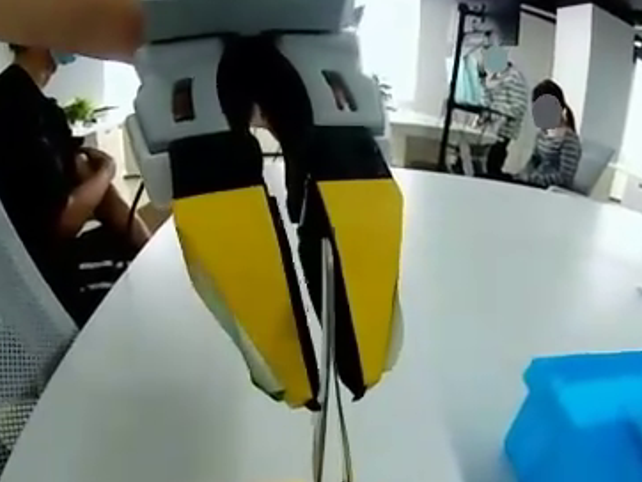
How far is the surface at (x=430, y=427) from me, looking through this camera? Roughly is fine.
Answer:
It's about 17 centimeters away.
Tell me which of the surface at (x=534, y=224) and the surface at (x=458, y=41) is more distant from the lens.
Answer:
It's the surface at (x=458, y=41).
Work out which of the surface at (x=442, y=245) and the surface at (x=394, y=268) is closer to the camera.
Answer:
Looks like the surface at (x=394, y=268).
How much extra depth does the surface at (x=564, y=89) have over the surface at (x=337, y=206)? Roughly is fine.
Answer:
Roughly 329 centimeters farther from the camera.
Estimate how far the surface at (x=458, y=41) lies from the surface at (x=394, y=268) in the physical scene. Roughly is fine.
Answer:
It's about 200 centimeters.
